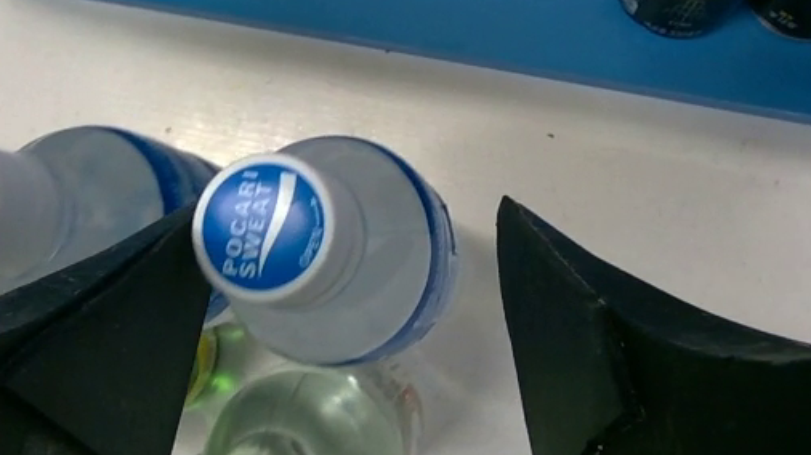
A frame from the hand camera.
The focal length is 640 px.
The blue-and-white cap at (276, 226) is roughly 3.3 cm across.
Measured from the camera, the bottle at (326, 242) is 11.5 cm away.
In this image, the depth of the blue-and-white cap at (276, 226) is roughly 11.7 cm.
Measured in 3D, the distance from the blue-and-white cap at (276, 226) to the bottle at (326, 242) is 1.0 cm.
